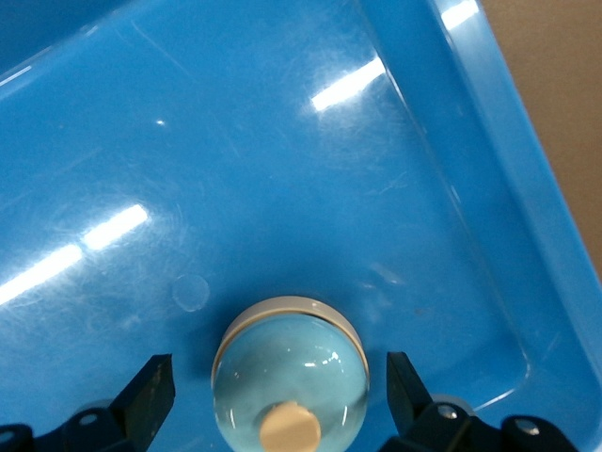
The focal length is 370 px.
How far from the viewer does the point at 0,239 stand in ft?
0.49

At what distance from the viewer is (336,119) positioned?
0.14m

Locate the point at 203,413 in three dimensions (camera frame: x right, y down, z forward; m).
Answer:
(-0.045, 0.084, 0.164)

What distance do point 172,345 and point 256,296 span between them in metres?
0.04

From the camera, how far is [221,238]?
151 millimetres

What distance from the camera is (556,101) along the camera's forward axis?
148mm

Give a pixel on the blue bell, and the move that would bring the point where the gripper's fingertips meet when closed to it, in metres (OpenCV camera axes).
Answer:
(288,372), offset (0.006, -0.011, -0.040)

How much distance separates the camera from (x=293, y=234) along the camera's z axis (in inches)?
5.95

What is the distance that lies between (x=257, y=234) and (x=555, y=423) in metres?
0.14

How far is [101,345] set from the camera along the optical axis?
15.7 cm

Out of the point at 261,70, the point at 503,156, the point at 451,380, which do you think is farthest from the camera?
the point at 451,380

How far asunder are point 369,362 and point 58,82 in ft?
0.56

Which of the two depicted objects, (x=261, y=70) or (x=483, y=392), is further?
(x=483, y=392)

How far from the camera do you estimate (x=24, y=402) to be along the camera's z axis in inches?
6.32

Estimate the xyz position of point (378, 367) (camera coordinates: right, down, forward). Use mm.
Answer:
(34, 63, 163)

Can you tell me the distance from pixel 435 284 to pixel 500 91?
0.08 metres

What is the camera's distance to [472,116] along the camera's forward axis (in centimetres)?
11.8

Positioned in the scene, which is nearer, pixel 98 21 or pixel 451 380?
pixel 98 21
